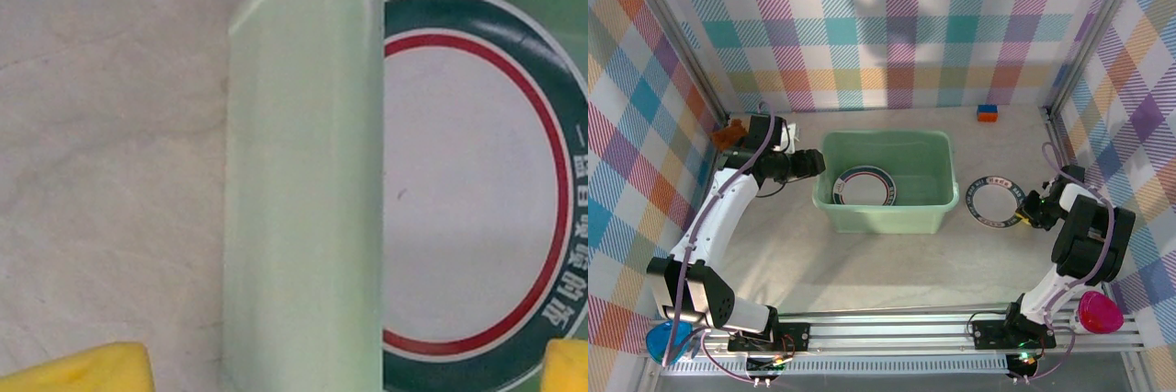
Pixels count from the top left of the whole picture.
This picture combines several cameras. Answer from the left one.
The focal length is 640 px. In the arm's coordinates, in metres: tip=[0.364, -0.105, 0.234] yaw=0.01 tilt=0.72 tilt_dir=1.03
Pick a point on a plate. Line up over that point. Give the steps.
Plate: at (481, 197)
Going straight down, the gripper lands at: (147, 275)
Gap right in the picture ≈ 0.147 m
Gap up in the picture ≈ 0.035 m
Picture right, in the arm's axes = (cos(yaw), sin(yaw)) = (cos(0.01), sin(0.01)) = (1.000, 0.010)
Picture up, in the arm's axes = (-sin(yaw), cos(yaw)) = (-0.010, 1.000)
Move = gap right · picture right + gap up · picture up = 0.147 · (1.000, 0.010) + 0.035 · (-0.010, 1.000) = (0.147, 0.036) m
Target = tip + move = (0.364, -0.105) + (0.147, 0.036) = (0.511, -0.069) m
Distance to move = √(0.147² + 0.036²) = 0.151 m
Lined up before moving (within 0.02 m)? 0.151 ≥ 0.02, so no
